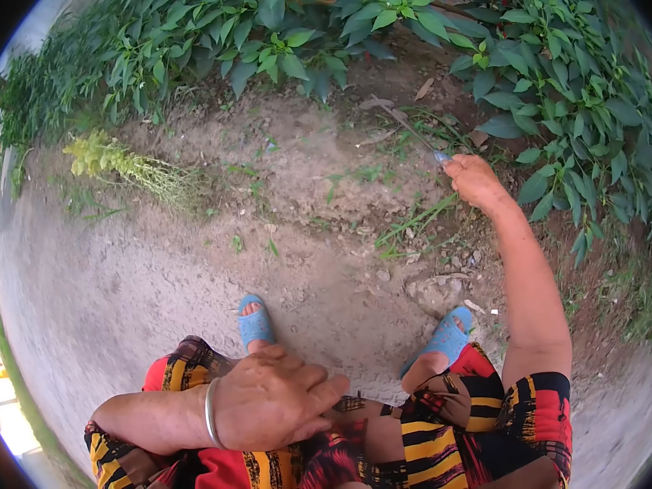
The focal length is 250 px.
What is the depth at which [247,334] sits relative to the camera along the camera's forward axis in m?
0.584

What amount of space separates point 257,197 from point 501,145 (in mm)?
602

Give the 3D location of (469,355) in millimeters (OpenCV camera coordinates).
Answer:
(220, 172, 315)

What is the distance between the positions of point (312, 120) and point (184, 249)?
0.512 meters

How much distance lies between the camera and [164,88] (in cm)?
31.7

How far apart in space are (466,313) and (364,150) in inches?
17.54

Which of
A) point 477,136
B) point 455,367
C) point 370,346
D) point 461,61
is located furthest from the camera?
point 370,346

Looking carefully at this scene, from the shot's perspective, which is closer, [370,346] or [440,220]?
[440,220]

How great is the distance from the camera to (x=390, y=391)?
1.888 feet

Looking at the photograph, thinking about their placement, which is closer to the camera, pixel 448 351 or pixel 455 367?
pixel 455 367

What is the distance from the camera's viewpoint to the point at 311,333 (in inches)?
23.98

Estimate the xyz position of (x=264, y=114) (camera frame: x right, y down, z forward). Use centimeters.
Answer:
(-14.3, -29.5, 50.5)

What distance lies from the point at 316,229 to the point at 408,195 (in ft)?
0.738

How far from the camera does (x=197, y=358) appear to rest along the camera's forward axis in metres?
0.280

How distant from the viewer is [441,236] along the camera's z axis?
520 mm

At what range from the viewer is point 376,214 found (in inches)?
20.84

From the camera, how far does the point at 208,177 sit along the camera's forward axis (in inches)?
22.01

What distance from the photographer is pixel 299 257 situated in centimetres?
61.1

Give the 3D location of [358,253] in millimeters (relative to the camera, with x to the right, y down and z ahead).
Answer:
(73, 21, 572)

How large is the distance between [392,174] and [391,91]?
23.3cm

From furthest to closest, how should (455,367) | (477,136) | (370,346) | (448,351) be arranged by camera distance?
(370,346) > (448,351) > (477,136) > (455,367)

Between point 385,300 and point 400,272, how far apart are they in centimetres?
7.6
